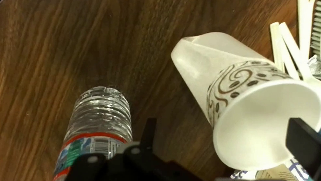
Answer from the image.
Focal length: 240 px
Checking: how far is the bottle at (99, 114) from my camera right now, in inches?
About 9.3 in.
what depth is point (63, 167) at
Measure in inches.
About 7.1 in.
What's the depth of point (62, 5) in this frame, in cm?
About 25.2 cm.
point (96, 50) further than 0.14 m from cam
Yes.
